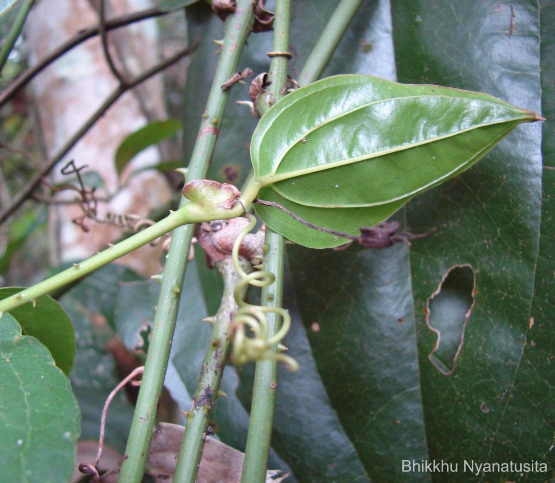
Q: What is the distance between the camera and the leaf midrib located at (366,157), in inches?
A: 7.9 inches
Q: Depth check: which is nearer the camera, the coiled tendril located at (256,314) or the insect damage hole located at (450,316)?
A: the coiled tendril
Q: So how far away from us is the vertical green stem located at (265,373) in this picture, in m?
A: 0.196 meters
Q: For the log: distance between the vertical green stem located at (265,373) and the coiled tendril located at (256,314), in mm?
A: 35 millimeters
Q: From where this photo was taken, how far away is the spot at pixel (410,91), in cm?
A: 19.8 centimeters
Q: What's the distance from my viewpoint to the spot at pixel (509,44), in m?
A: 0.246 meters
